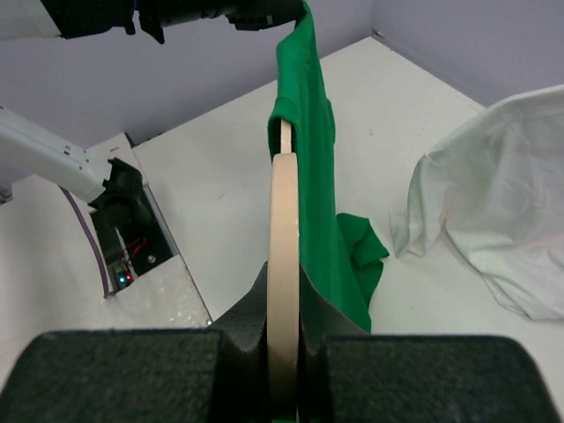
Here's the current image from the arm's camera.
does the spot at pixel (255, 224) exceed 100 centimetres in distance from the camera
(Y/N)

N

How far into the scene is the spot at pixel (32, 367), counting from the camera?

The spot at pixel (32, 367) sits about 3.2 centimetres away.

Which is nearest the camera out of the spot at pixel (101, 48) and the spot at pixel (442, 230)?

Pretty sure it's the spot at pixel (442, 230).

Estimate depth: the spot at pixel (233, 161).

I'd estimate 74.0 centimetres.

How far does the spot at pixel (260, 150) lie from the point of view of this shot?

I'd estimate 75.0 centimetres.

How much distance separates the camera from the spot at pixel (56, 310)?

Close to 58.8 centimetres.

